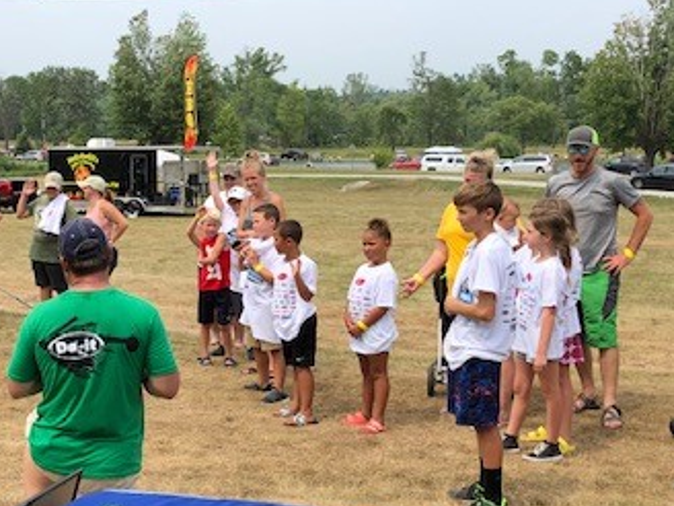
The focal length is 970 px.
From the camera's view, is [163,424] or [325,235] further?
[325,235]

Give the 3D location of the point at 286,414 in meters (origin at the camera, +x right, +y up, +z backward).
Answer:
(-0.37, -1.17, -7.03)

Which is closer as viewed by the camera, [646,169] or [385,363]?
[385,363]

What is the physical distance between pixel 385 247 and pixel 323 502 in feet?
5.70

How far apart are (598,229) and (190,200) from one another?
994 inches

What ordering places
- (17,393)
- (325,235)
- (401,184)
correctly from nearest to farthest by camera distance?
(17,393) < (325,235) < (401,184)

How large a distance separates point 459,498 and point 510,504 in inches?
10.6

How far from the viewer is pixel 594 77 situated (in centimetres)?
5421

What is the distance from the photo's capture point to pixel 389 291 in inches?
252

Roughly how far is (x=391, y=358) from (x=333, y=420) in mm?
2263

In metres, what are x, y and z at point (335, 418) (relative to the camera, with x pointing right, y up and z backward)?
(-0.02, -1.19, -7.06)

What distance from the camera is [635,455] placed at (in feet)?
20.6

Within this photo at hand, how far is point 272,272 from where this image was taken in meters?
6.94

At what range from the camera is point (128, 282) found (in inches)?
556

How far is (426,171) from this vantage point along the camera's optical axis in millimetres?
57016

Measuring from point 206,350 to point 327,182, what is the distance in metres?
39.2

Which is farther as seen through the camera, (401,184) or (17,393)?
(401,184)

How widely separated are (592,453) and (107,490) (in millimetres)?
3932

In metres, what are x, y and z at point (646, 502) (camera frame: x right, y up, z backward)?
(1.63, -1.33, -5.41)

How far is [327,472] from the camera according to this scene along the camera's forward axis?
583 cm

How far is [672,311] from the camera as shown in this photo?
12.1m

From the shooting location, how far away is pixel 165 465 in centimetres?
587

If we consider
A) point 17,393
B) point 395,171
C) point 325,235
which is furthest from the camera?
point 395,171
